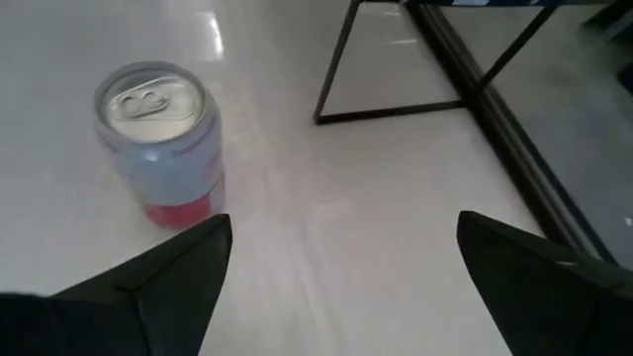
Is the silver lid inside a full-height crop that spans from the image's right edge to the gripper?
(A) no
(B) yes
(A) no
Measuring the gap starting at the silver lid and ending at the gripper, which direction would the ruler point, from the camera's view, left or right?
(A) left
(B) right
(B) right
